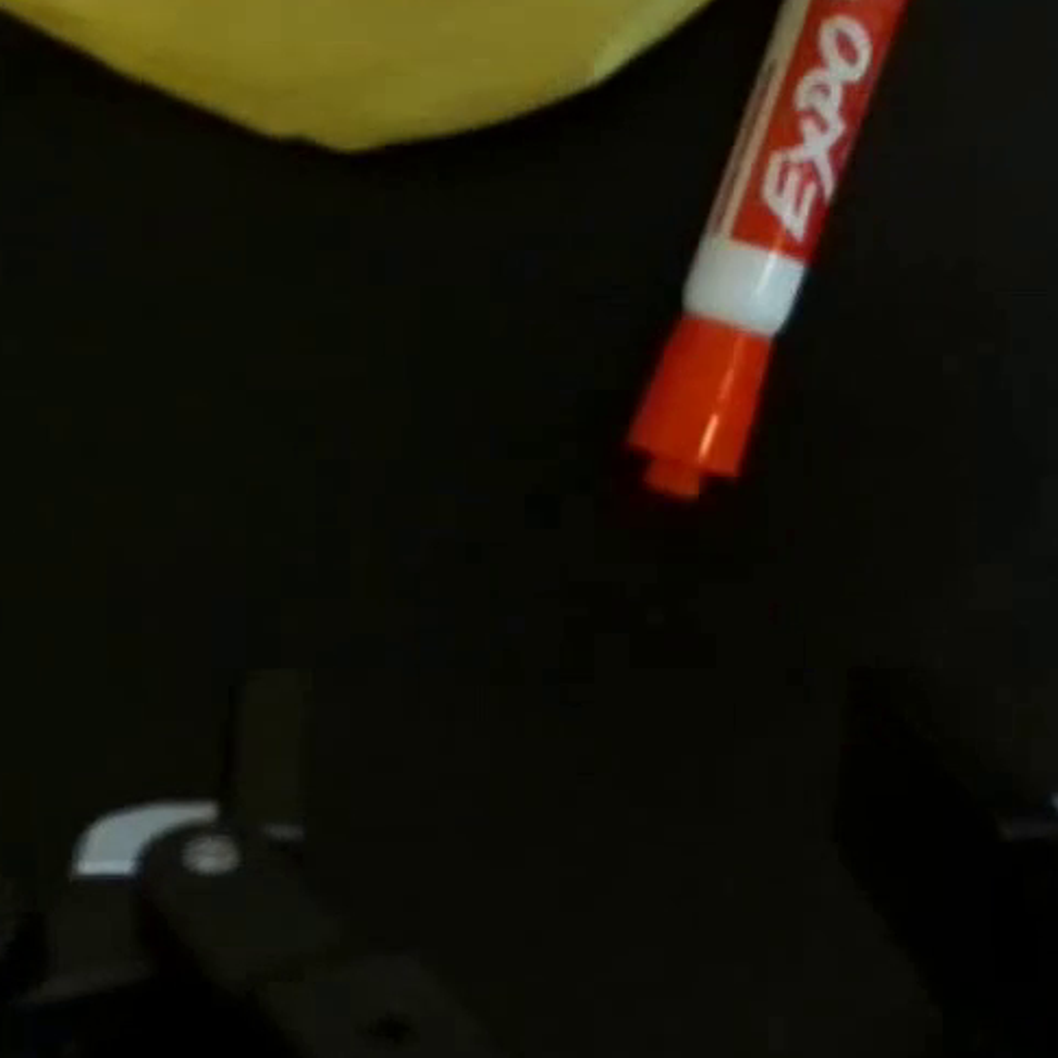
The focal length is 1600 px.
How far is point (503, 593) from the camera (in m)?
0.286
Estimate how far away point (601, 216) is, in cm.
27.4
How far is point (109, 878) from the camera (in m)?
0.130
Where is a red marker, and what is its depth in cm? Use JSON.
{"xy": [749, 281], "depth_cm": 25.8}
